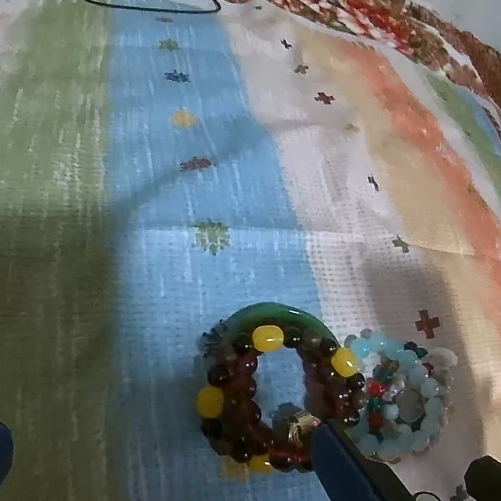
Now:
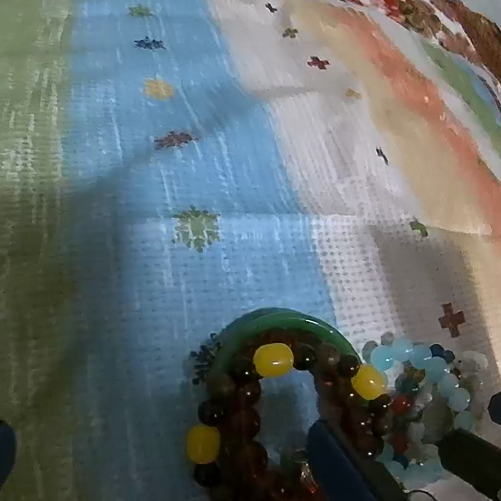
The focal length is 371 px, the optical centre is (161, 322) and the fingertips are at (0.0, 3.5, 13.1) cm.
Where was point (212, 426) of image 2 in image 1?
[217, 387]
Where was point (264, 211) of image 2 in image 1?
[267, 226]
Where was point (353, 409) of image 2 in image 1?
[333, 385]
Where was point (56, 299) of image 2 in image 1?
[99, 285]
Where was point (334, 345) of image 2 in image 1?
[317, 331]
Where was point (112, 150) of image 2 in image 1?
[145, 169]
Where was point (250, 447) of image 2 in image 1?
[247, 404]
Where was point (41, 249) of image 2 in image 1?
[87, 244]
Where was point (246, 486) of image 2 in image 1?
[244, 442]
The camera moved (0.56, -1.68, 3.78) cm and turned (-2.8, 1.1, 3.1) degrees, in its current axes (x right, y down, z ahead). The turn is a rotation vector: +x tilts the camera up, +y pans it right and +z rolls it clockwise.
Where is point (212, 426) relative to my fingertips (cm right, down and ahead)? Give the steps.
In image 1: (217, 387)
Lens distortion: small
With the camera's turn undone = (217, 387) rotated by (2.8, -1.1, -3.1) degrees = (212, 365)
Disparity in y = 365 - 426 = -61 px
Pixels from centre = 365 - 322 = 43 px
Depth = (focal length * move down - pixels from centre * move ahead) / disparity = (371 * (-1.68) - 43 * 3.78) / (-61) = (-623.28 - 162.54) / (-61) = -785.82 / (-61) = 12.9 cm
Right of the camera ~ 1.8 cm
Down from the camera ~ 3.8 cm
Offset = (right, down, depth) - fingertips = (1.8, 3.8, 12.9) - (0.0, 3.5, 13.1) = (1.8, 0.3, -0.2) cm
Between the fingers? yes
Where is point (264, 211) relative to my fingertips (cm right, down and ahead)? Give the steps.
In image 1: (267, 226)
Lens distortion: small
With the camera's turn undone = (267, 226) rotated by (2.8, -1.1, -3.1) degrees = (255, 201)
Disparity in y = 201 - 211 = -10 px
Pixels from centre = 201 - 322 = -121 px
Depth = (focal length * move down - pixels from centre * move ahead) / disparity = (371 * (-1.68) - (-121) * 3.78) / (-10) = (-623.28 - (-457.38)) / (-10) = -165.9 / (-10) = 16.6 cm
Right of the camera ~ 4.9 cm
Down from the camera ~ -5.3 cm
Offset = (right, down, depth) - fingertips = (4.9, -5.3, 16.6) - (0.0, 3.5, 13.1) = (4.9, -8.8, 3.5) cm
Between the fingers? no
